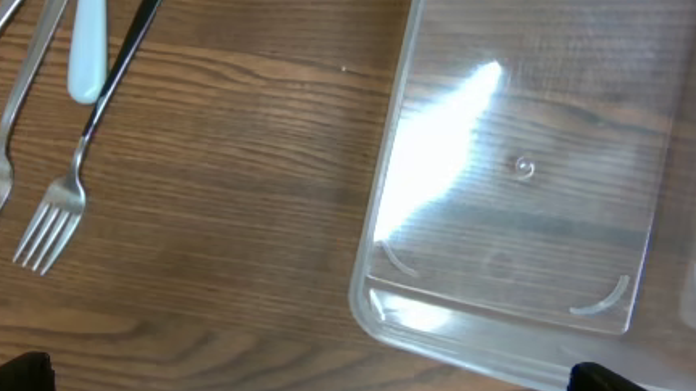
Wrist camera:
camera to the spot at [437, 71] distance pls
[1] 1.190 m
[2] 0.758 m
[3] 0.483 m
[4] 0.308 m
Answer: [4]
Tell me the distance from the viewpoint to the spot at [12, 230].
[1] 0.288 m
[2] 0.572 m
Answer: [1]
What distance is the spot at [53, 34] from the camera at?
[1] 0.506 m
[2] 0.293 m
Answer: [2]
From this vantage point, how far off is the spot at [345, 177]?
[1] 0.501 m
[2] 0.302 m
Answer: [2]
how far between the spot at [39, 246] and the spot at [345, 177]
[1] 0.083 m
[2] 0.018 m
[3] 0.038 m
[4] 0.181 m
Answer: [4]
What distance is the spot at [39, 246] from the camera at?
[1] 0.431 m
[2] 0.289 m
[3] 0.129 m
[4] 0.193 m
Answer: [2]
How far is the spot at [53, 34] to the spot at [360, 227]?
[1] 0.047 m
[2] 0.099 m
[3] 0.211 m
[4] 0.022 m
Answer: [3]
